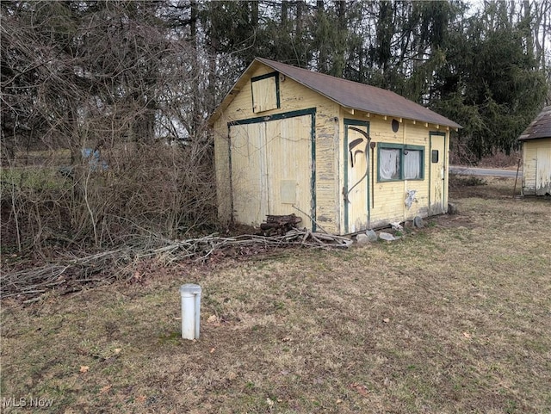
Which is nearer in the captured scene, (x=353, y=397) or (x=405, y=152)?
(x=353, y=397)

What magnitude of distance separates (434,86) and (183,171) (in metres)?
14.1

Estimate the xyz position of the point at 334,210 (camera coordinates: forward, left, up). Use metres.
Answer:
(7.06, -1.13, -0.07)

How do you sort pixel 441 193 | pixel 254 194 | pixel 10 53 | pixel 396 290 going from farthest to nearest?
pixel 441 193 > pixel 254 194 > pixel 10 53 > pixel 396 290

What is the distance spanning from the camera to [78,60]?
6414 millimetres

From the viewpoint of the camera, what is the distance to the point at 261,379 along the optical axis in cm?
278

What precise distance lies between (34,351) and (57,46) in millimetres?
5972

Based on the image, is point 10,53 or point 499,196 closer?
point 10,53

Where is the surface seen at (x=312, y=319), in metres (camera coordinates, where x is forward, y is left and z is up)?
(3.81, -0.38, -1.17)

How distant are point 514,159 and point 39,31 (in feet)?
106

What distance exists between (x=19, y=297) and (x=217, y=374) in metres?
3.06

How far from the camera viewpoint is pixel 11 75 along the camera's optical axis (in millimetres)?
6688

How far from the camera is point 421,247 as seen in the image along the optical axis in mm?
6980

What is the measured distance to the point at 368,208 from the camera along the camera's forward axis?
7.67m

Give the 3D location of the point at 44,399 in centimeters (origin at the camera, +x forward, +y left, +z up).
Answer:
(251, 158, -132)

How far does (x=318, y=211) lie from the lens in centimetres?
732

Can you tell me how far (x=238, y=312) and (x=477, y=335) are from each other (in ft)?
7.73

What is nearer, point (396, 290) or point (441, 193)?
point (396, 290)

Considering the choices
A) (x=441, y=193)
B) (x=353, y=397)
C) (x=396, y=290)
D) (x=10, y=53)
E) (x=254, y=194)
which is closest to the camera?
(x=353, y=397)

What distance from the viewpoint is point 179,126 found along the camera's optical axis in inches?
317

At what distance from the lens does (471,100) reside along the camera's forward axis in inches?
635

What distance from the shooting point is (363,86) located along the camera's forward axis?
9945 millimetres

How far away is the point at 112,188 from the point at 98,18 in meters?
3.64
